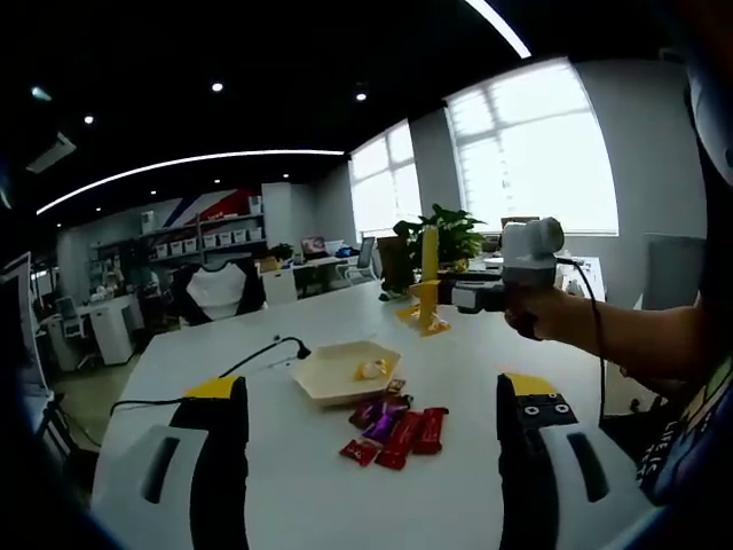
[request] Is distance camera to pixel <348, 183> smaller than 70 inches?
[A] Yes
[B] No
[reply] B
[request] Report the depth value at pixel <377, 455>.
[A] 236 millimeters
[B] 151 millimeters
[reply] A
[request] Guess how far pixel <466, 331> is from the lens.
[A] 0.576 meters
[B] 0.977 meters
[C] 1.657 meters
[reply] A
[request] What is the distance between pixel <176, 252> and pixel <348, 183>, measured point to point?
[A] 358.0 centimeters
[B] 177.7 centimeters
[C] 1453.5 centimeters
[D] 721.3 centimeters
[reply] A
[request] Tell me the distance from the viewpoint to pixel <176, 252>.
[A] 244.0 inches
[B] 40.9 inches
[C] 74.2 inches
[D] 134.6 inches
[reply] D
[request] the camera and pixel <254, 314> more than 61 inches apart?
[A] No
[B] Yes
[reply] A
